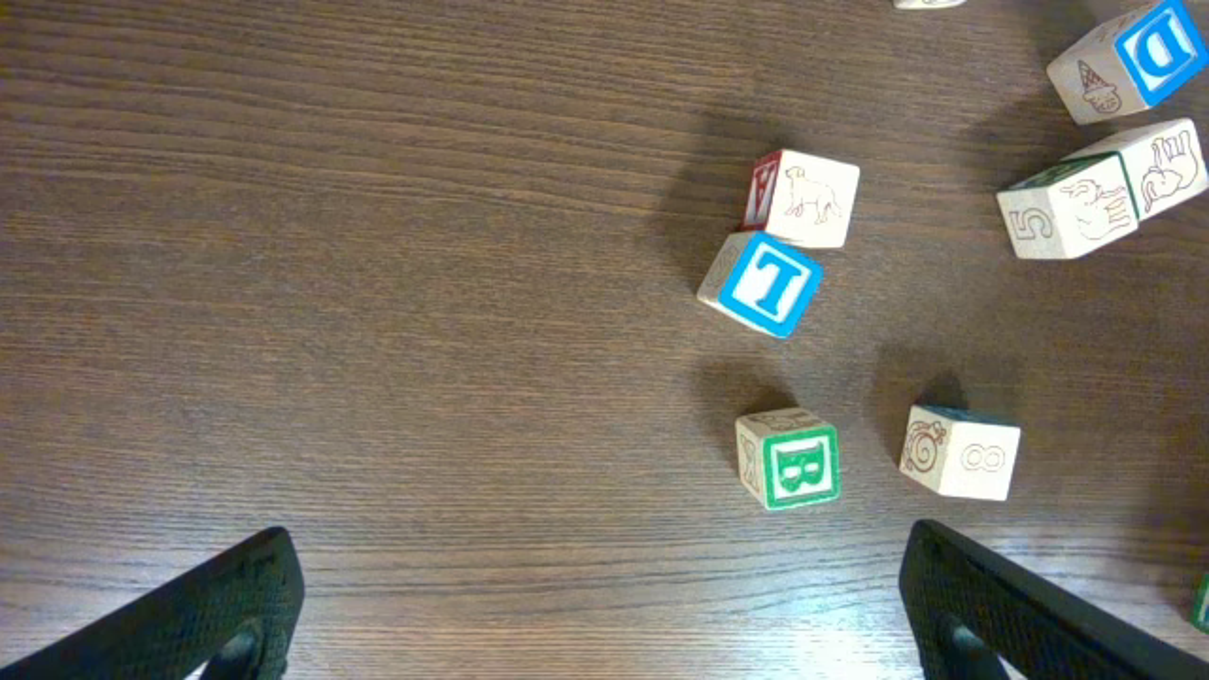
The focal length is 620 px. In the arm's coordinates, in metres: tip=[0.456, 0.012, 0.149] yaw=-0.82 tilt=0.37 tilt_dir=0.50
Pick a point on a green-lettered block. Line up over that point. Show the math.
Green-lettered block: pixel (786, 437)
Going straight down, the gripper lands at: (567, 385)
Offset right in the image ≈ 0.082 m
Offset up in the image ≈ -0.015 m
Image right, in the arm's axes = (cos(yaw), sin(yaw)) = (cos(-0.82), sin(-0.82)) = (0.682, -0.731)
Image up, in the arm's axes = (-sin(yaw), cos(yaw)) = (0.731, 0.682)
Move = offset right × image right + offset up × image up = 0.082 × (0.682, -0.731) + (-0.015) × (0.731, 0.682) = (0.045, -0.070) m
New position = tip + move = (0.456, 0.012) + (0.045, -0.070) = (0.501, -0.058) m
Length of the move = √(0.045² + (-0.070)²) = 0.083 m
Already lined up (within 0.02 m)? 0.083 ≥ 0.02, so no
